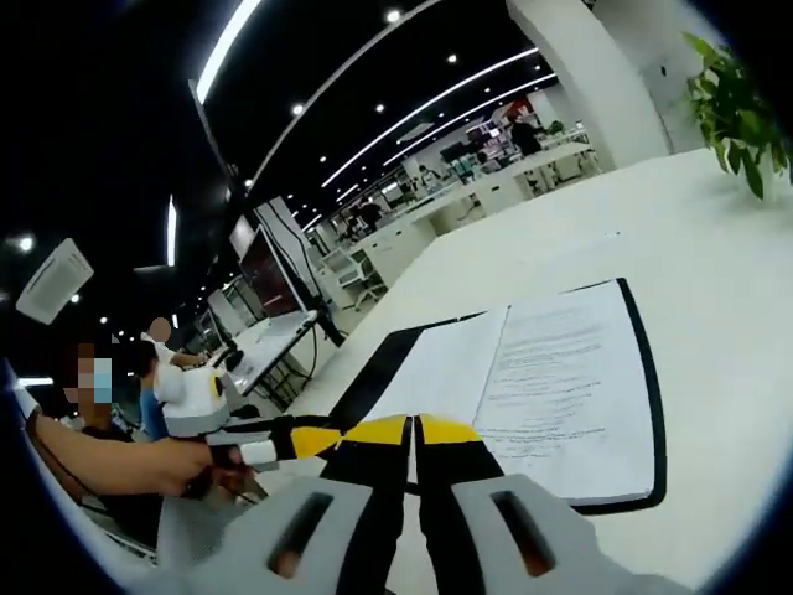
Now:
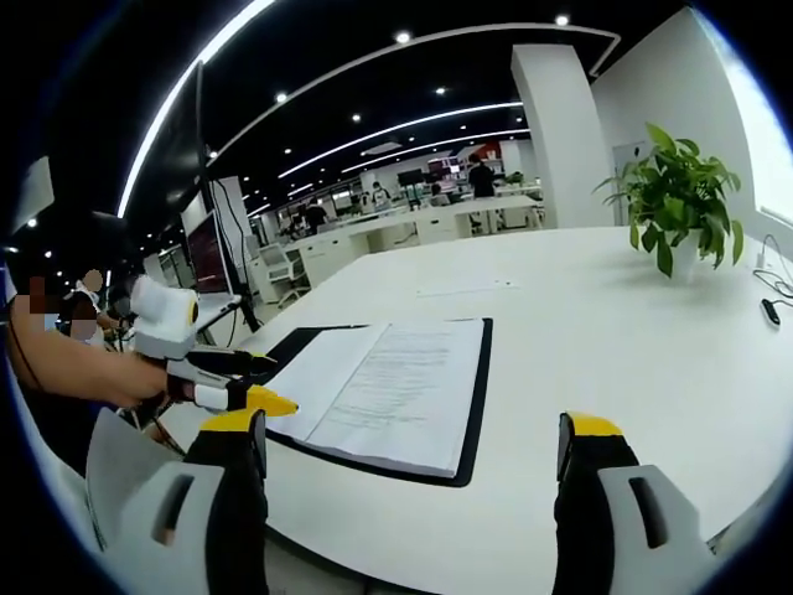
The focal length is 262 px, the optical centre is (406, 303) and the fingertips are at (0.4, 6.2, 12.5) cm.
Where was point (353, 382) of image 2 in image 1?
[492, 393]
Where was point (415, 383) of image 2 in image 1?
[574, 381]
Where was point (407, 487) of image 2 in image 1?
[597, 526]
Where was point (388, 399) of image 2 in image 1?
[546, 411]
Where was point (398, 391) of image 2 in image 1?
[555, 396]
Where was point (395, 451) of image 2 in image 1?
[579, 485]
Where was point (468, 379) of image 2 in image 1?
[635, 364]
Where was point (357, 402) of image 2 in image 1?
[506, 422]
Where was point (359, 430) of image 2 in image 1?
[523, 463]
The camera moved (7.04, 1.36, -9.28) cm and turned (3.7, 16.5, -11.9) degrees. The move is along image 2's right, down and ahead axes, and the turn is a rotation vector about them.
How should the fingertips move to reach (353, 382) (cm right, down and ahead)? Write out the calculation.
Match in image 1: (492, 393)
Lens distortion: too large to triangulate
Depth by eye ≈ 37.5 cm
Right of the camera ≈ -7.9 cm
Down from the camera ≈ 11.8 cm
From the fingertips = (right, down, depth) − fingertips = (-7.9, 11.8, 37.5) − (0.4, 6.2, 12.5) = (-8.3, 5.6, 25.0) cm
Would the fingertips close on that exact spot? no
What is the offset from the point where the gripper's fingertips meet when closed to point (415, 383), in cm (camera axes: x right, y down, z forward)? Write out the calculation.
Match in image 1: (574, 381)
Lens distortion: too large to triangulate
Depth by eye ≈ 34.1 cm
Right of the camera ≈ 1.2 cm
Down from the camera ≈ 10.8 cm
From the fingertips = (right, down, depth) − fingertips = (1.2, 10.8, 34.1) − (0.4, 6.2, 12.5) = (0.8, 4.6, 21.6) cm
Would the fingertips close on that exact spot? no
